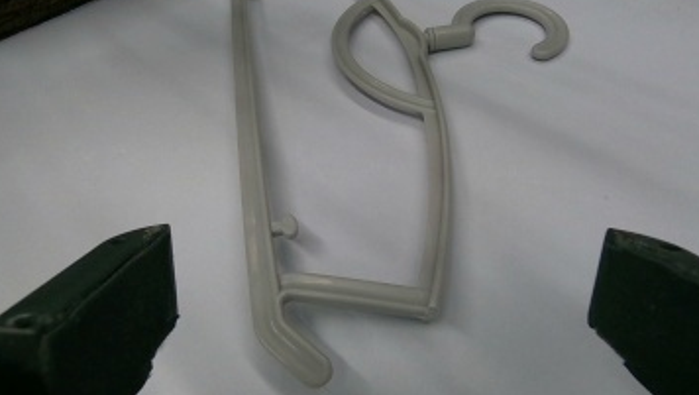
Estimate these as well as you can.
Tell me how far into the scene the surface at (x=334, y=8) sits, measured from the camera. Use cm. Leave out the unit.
29.1

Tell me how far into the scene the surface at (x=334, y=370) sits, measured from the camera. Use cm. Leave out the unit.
14.1

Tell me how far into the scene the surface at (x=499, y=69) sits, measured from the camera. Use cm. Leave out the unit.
23.6

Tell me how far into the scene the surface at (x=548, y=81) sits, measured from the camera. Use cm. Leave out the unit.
22.6

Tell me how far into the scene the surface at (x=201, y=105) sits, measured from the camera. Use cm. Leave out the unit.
23.6

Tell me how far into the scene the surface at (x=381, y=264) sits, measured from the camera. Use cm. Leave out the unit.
16.5

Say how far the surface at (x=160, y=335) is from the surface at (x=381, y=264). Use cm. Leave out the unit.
10.0

